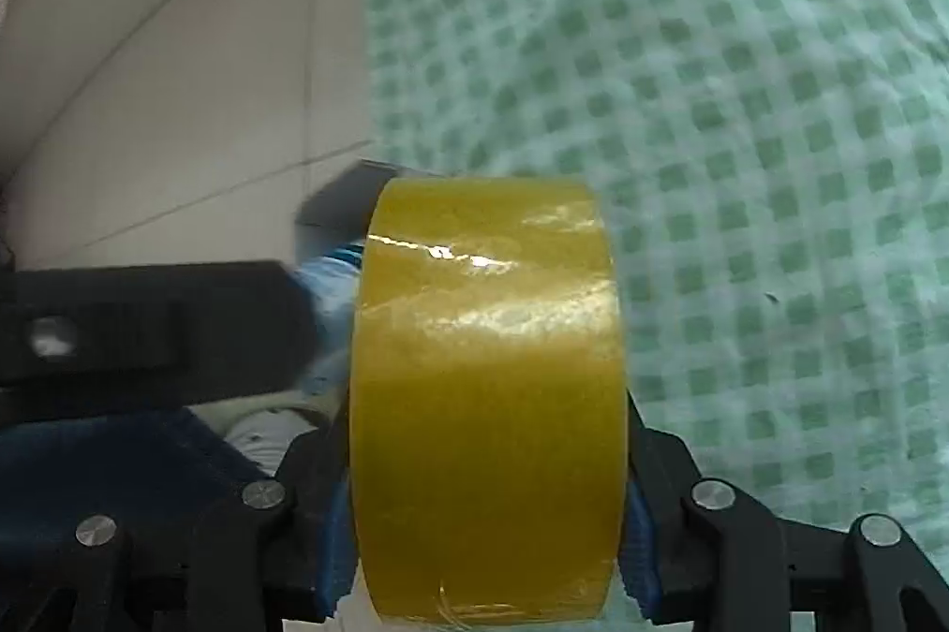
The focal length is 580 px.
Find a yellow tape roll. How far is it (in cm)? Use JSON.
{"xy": [488, 372], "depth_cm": 8.9}
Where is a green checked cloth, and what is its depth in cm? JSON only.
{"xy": [842, 8], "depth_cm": 26.5}
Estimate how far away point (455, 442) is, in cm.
8.7
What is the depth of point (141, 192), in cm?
70.8
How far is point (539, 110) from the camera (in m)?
0.368
